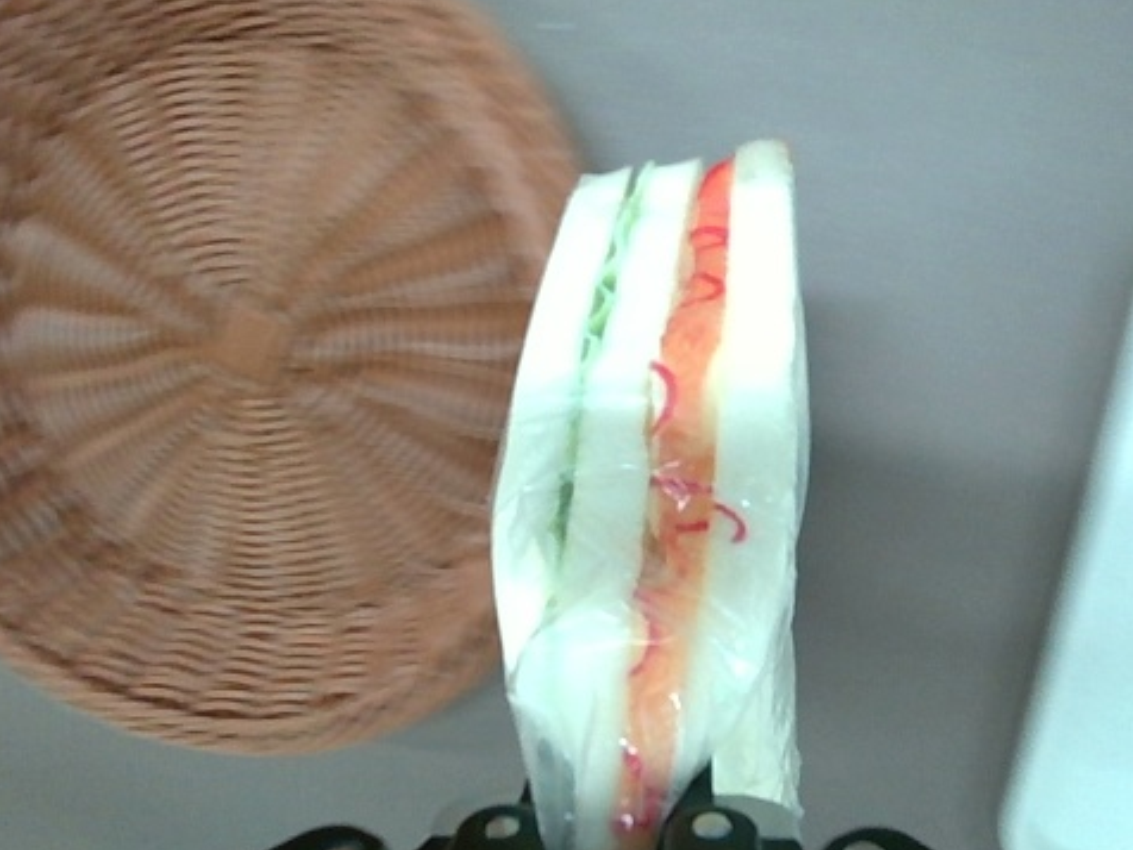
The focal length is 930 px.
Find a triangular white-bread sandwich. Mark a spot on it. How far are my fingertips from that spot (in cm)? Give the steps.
Where the fingertips would meet: at (635, 753), depth ≈ 16.3 cm
Triangular white-bread sandwich: at (653, 470), depth ≈ 14.5 cm
Ahead = object depth - fingertip depth = 14.5 - 16.3 = -1.8 cm
Right of the fingertips ≈ 0.4 cm
Down from the fingertips ≈ -5.0 cm
Straight-line distance = √(ahead² + right² + down²) = √((-1.8)² + 0.4² + (-5.0)²) = 5.3 cm
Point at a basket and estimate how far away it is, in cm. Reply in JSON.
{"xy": [255, 177], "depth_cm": 33.8}
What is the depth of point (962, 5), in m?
0.31
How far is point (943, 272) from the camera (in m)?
0.33
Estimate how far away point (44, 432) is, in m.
0.37
